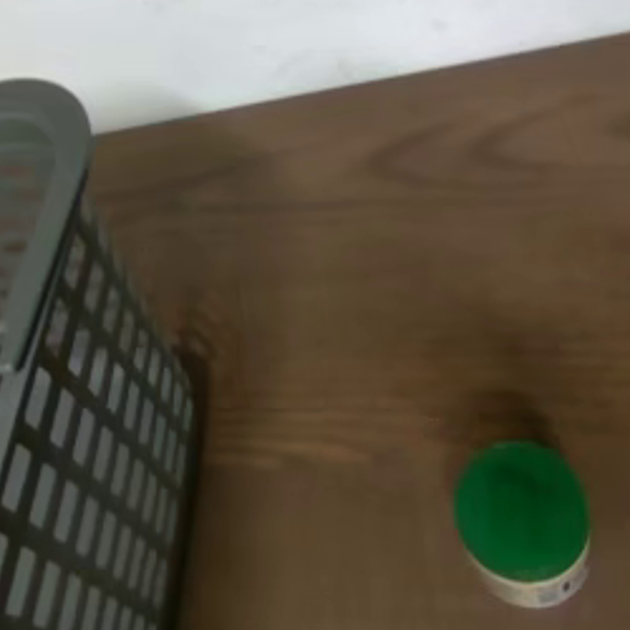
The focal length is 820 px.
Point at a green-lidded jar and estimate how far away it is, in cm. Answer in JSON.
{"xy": [520, 495], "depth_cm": 41.6}
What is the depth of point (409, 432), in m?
0.54
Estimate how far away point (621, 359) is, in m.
0.52
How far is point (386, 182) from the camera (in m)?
0.67
